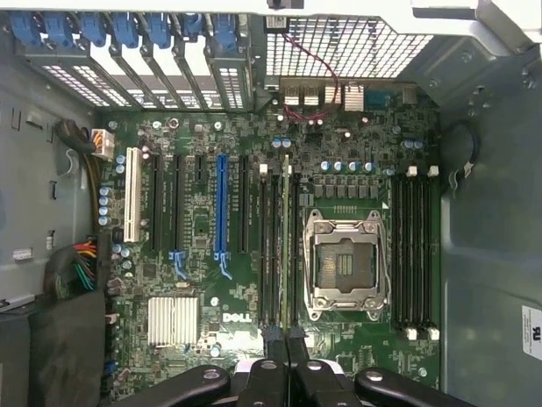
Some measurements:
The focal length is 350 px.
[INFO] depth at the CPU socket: 32 cm.
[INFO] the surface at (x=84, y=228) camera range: 31 cm.
